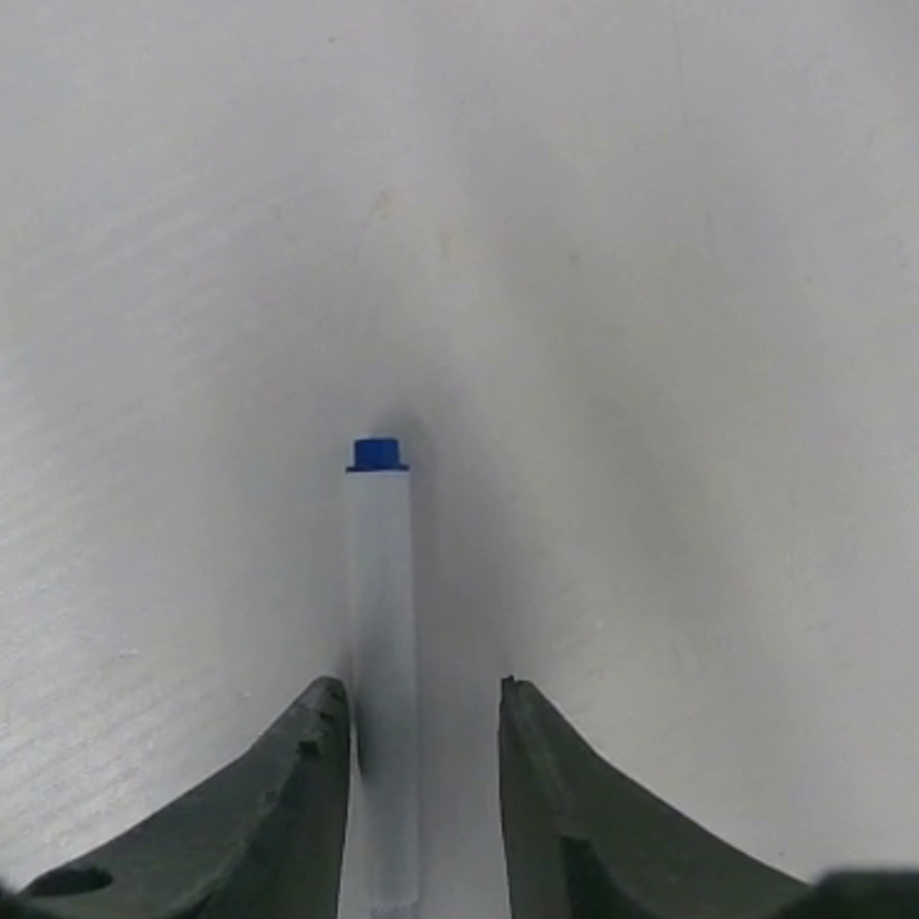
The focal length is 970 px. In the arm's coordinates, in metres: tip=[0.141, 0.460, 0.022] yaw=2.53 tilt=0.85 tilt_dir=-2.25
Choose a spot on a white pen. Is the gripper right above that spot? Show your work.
White pen: pixel (381, 681)
Where the gripper would land: (422, 698)
Error right in the picture ≈ -0.007 m
Error up in the picture ≈ 0.003 m
Picture right, in the arm's axes = (cos(yaw), sin(yaw)) = (cos(2.53), sin(2.53)) = (-0.819, 0.574)
Picture up, in the arm's axes = (-sin(yaw), cos(yaw)) = (-0.574, -0.819)
Move = error right * picture right + error up * picture up = -0.007 * (-0.819, 0.574) + 0.003 * (-0.574, -0.819) = (0.004, -0.006) m
New position = tip + move = (0.141, 0.460) + (0.004, -0.006) = (0.145, 0.454) m
Distance to move = sqrt(0.004^2 + (-0.006)^2) = 0.007 m
Lined up (within 0.02 m)? 0.007 < 0.02, so yes
